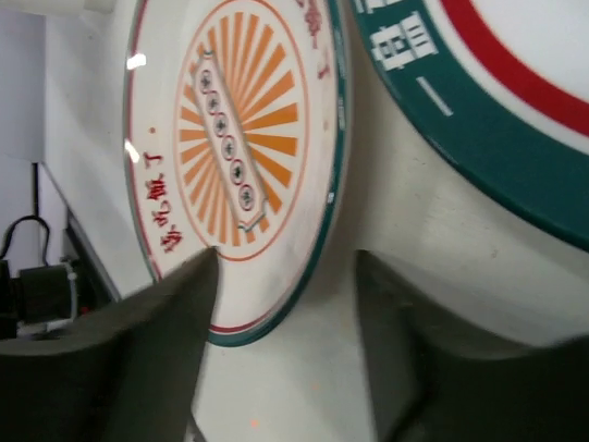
The camera's distance to the surface at 332,266 comes out to 6.4in.
Of the surface at 450,12 and the surface at 257,241, the camera is closer to the surface at 450,12.
The surface at 396,316 is at a depth of 3.6in.
Comparing the surface at 425,80 with the surface at 120,237, the nearer to the camera is the surface at 425,80.
The photo places the surface at 111,219 at a depth of 15.5in.
In the real scene, the surface at 332,266 and the surface at 120,237 are separated by 10.7in, point to point.
